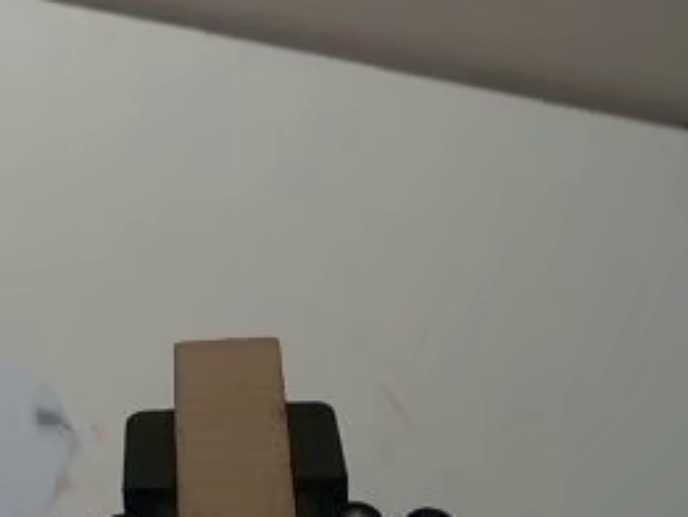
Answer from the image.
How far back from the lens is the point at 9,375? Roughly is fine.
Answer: About 25 cm
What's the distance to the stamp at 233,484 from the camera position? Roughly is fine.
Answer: About 16 cm
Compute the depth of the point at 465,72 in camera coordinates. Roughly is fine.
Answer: About 36 cm
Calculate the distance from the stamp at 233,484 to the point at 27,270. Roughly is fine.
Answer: About 14 cm
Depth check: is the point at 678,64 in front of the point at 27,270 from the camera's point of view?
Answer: No
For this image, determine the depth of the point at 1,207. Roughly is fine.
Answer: About 28 cm
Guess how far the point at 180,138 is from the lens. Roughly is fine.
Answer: About 31 cm
